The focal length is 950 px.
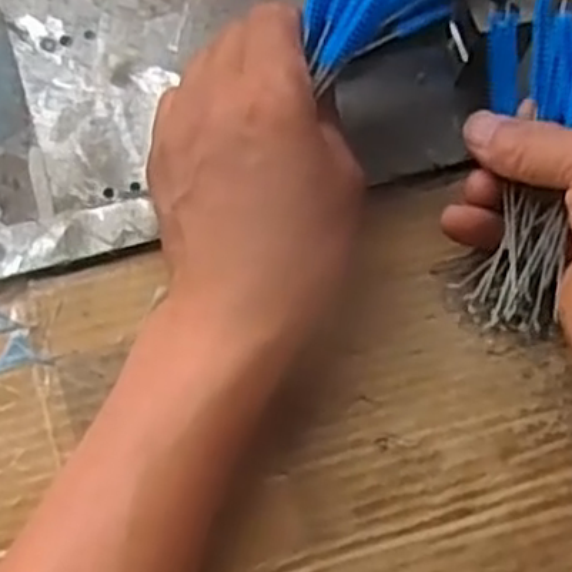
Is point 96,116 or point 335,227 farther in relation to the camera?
point 96,116

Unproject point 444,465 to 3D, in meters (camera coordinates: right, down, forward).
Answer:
(0.063, 0.073, 0.394)

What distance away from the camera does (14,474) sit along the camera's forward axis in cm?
37.1

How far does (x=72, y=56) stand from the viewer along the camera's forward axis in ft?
1.44

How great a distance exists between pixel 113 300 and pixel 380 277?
115 millimetres

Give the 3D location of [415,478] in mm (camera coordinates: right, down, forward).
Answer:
(51, 77, 390)

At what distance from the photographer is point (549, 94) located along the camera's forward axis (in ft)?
1.28

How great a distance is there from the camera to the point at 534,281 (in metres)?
0.41

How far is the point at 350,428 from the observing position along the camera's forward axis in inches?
15.45

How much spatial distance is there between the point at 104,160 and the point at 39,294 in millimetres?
67

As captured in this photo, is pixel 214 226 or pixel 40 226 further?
pixel 40 226

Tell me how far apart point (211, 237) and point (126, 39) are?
13.7 centimetres

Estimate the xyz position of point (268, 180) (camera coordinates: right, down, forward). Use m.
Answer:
(-0.007, -0.038, 0.349)

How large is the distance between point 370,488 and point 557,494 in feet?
0.25

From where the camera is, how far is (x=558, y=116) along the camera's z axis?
15.25 inches

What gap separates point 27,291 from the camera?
397mm

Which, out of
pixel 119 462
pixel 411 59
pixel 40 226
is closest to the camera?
pixel 119 462

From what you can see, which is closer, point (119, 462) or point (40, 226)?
point (119, 462)

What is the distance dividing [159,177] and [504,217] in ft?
0.47

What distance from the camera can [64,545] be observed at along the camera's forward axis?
0.31 m

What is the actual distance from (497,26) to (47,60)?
198 millimetres

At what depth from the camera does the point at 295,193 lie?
1.144 feet

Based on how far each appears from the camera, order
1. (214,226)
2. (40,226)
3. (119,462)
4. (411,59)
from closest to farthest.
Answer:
(119,462) < (214,226) < (40,226) < (411,59)
